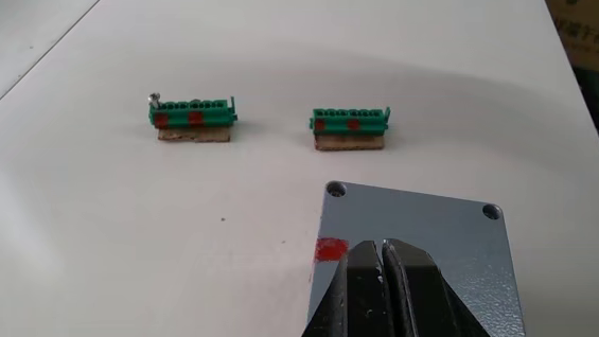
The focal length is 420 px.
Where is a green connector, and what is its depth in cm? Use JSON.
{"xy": [371, 122], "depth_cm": 25.5}
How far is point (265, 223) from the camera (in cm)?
22.0
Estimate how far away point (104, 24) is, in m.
0.310
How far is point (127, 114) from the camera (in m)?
0.256
